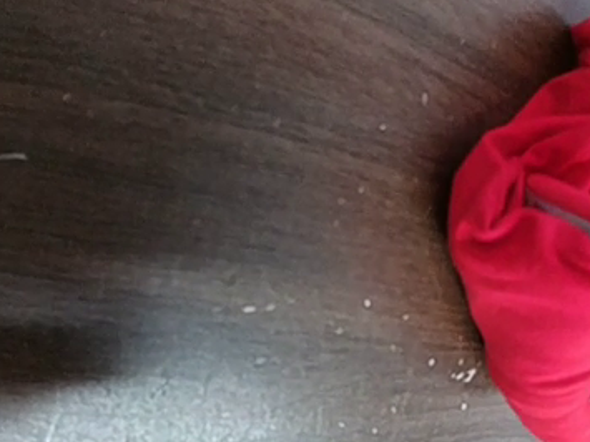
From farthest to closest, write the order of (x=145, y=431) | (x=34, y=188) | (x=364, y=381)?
(x=364, y=381)
(x=145, y=431)
(x=34, y=188)

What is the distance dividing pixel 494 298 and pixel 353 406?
49 mm

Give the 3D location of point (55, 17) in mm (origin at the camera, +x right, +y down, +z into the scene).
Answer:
(-41, -35, 86)

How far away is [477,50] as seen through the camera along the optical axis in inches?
5.50

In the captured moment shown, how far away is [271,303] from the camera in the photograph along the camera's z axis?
0.407 ft

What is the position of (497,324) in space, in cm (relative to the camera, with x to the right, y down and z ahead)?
(5.3, 2.7, 13.9)

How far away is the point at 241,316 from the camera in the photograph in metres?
0.121

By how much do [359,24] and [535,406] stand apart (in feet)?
0.375

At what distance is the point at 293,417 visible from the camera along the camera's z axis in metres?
0.136

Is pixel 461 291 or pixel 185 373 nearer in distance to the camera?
pixel 185 373

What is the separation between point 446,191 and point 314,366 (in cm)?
5.8

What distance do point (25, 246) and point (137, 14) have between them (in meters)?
0.045

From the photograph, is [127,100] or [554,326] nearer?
[127,100]

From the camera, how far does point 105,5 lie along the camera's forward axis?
0.090m

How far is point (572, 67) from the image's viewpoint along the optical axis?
16.5 cm

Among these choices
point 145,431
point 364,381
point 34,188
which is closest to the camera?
point 34,188

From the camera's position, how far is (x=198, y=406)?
0.392ft

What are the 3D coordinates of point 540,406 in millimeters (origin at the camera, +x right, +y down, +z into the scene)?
(70, 53, 143)

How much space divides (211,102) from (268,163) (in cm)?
1.8

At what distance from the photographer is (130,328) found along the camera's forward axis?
10.7 centimetres

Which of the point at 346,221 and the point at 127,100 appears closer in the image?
the point at 127,100

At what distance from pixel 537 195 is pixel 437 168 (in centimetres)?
2.7

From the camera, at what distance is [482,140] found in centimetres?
13.9
